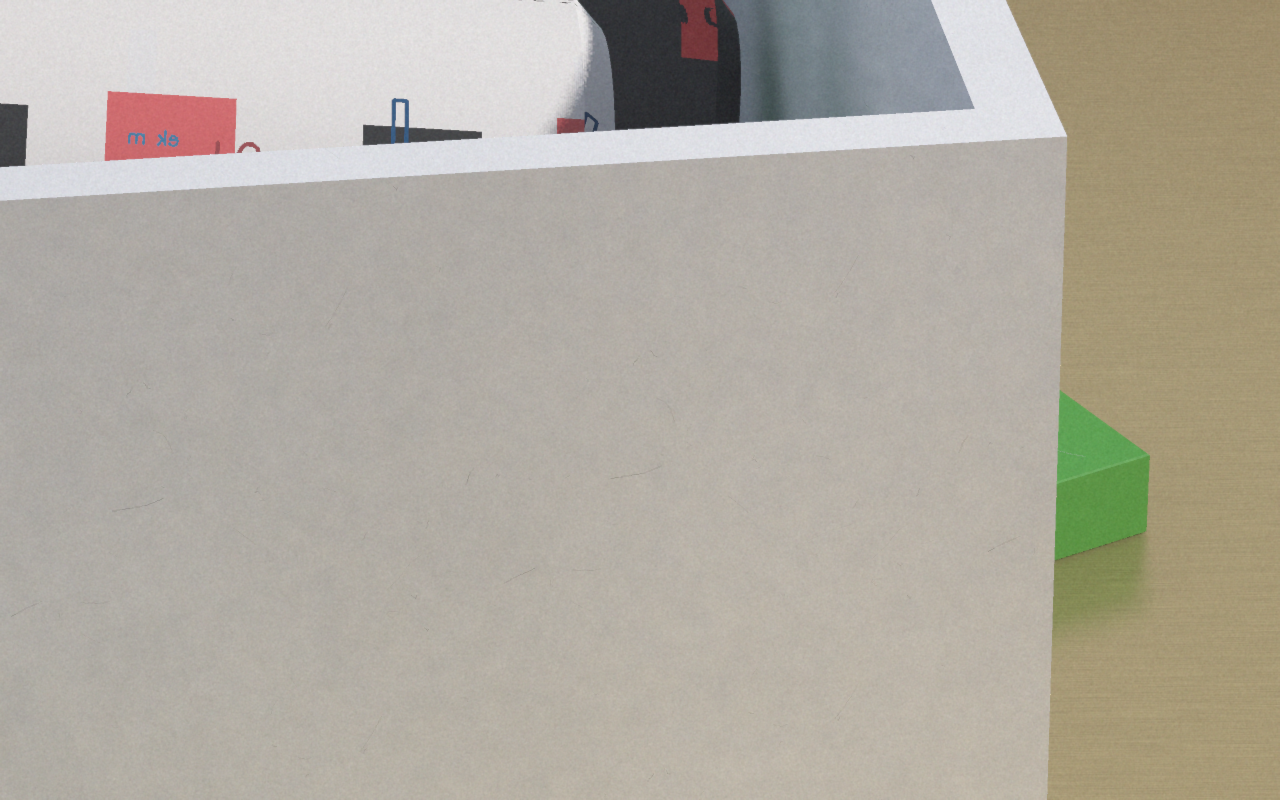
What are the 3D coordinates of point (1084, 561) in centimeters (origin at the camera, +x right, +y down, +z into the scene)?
(8.7, 3.2, 68.7)

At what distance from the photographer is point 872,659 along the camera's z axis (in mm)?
485

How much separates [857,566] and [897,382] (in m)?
0.029

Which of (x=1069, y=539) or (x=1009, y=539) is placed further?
(x=1069, y=539)

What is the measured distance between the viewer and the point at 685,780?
1.616 ft

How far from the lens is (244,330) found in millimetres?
454

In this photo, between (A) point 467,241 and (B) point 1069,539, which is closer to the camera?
(A) point 467,241

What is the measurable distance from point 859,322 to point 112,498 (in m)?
0.101

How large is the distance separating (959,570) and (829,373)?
0.120ft

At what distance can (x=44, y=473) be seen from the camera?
0.461 m

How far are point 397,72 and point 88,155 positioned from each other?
5.2 centimetres

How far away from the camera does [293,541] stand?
0.469 metres

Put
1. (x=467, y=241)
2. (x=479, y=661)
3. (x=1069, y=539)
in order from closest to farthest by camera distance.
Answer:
(x=467, y=241) → (x=479, y=661) → (x=1069, y=539)

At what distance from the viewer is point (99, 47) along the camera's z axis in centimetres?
56.9

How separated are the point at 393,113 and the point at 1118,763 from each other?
0.579 feet

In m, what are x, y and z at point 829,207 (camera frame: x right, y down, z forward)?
(0.024, -0.025, 0.452)

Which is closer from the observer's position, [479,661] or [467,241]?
[467,241]

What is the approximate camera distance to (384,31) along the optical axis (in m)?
0.581

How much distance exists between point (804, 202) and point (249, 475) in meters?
0.082

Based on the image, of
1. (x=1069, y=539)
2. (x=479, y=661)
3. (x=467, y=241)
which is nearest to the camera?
(x=467, y=241)

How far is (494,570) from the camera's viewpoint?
47.4 cm

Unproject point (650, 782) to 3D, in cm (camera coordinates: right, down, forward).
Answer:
(0.1, 5.4, 49.2)

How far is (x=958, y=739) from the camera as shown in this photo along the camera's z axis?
49.3cm
